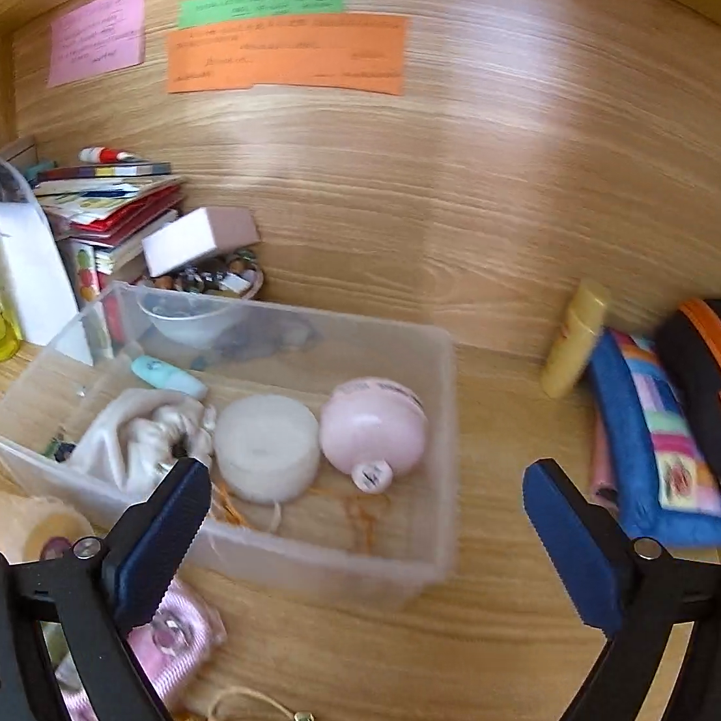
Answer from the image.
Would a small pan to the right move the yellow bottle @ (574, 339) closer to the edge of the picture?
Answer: No
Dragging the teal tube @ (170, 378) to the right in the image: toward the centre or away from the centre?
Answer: Toward the centre
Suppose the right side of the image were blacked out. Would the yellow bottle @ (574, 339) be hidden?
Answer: Yes
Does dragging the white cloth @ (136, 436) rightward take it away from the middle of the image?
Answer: No
